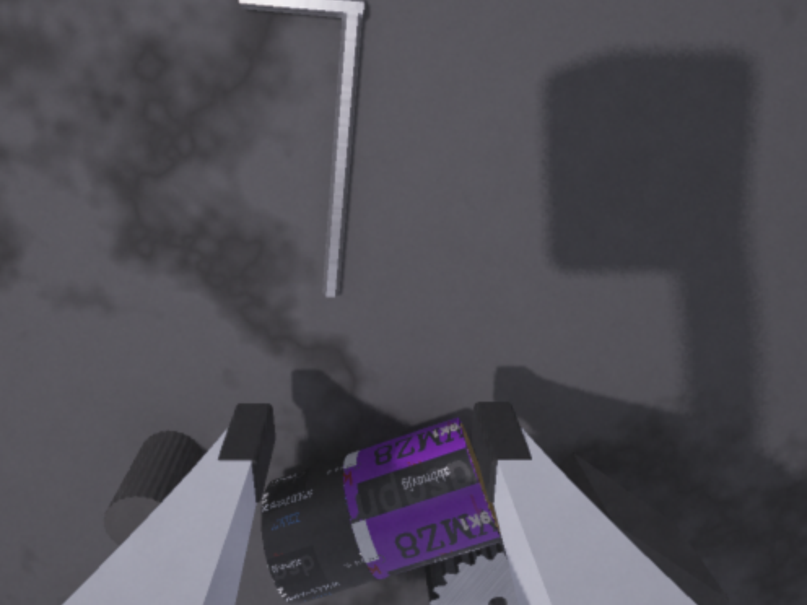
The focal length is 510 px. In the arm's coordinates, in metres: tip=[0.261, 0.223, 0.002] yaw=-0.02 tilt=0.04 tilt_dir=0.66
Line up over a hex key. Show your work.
Hex key: at (342, 104)
Going straight down, the gripper lands at: (368, 359)
Error right in the image ≈ -0.005 m
Error up in the image ≈ 0.074 m
Image right, in the arm's axes = (cos(yaw), sin(yaw)) = (cos(-0.02), sin(-0.02)) = (1.000, -0.020)
Image up, in the arm's axes = (-sin(yaw), cos(yaw)) = (0.020, 1.000)
Move = error right × image right + error up × image up = -0.005 × (1.000, -0.020) + 0.074 × (0.020, 1.000) = (-0.004, 0.074) m
New position = tip + move = (0.261, 0.223) + (-0.004, 0.074) = (0.257, 0.297) m
Length of the move = √((-0.004)² + 0.074²) = 0.074 m
Already lined up (within 0.02 m)? 0.074 ≥ 0.02, so no
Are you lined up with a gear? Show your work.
Gear: at (475, 599)
Going straight down, the gripper lands at: (368, 359)
Error right in the image ≈ 0.033 m
Error up in the image ≈ -0.083 m
Image right, in the arm's axes = (cos(yaw), sin(yaw)) = (cos(-0.02), sin(-0.02)) = (1.000, -0.020)
Image up, in the arm's axes = (-sin(yaw), cos(yaw)) = (0.020, 1.000)
Move = error right × image right + error up × image up = 0.033 × (1.000, -0.020) + (-0.083) × (0.020, 1.000) = (0.031, -0.084) m
New position = tip + move = (0.261, 0.223) + (0.031, -0.084) = (0.292, 0.139) m
Length of the move = √(0.031² + (-0.084)²) = 0.090 m
Lined up (within 0.02 m)? 0.090 ≥ 0.02, so no
